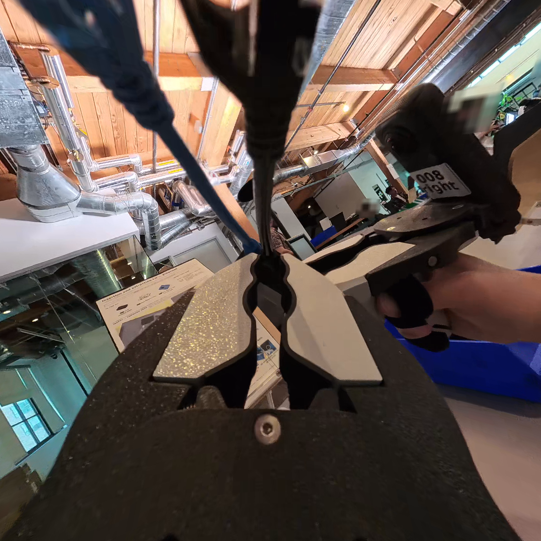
the point at (9, 98) z distance from camera = 1.37m
distance from camera to the point at (142, 142) = 2.96m
the point at (329, 392) vs the point at (485, 55) nearer = The point at (329, 392)
the point at (120, 145) depth (from camera) = 2.82m
camera range to the point at (70, 236) = 2.40m
the point at (2, 359) depth = 4.30m
Euclidean the point at (485, 55)–the point at (329, 392) = 6.89m
